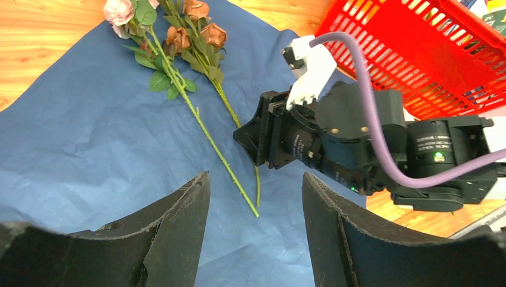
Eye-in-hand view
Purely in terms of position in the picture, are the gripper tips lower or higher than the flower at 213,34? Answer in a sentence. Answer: In the picture, the gripper tips appear lower than the flower at 213,34.
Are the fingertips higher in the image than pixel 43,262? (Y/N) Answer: Y.
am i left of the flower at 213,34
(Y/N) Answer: N
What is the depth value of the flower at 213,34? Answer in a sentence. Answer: It's 44.2 centimetres away.
